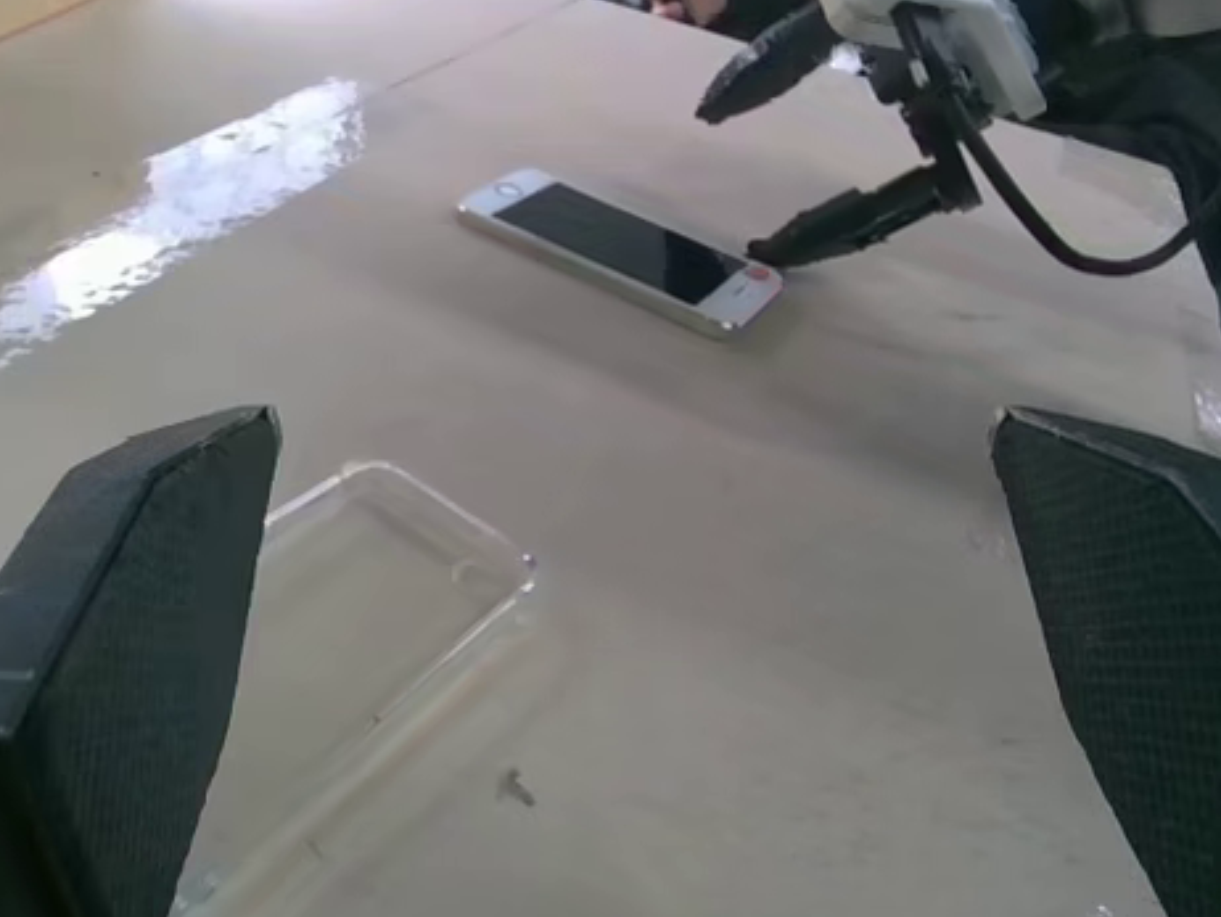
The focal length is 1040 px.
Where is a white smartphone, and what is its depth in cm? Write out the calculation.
Position in the image: (654, 265)
Endpoints: (481, 191), (760, 311)
Size in pixels = sqrt((760 - 481)^2 + (311 - 191)^2) = 304 px
Physical size: about 11.6 cm
Depth = focal length * physical size / size in pixels = 1040 * 11.6 / 304 = 39.7 cm
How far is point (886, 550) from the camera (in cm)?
27.8
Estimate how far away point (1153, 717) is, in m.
0.075
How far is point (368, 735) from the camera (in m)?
0.204
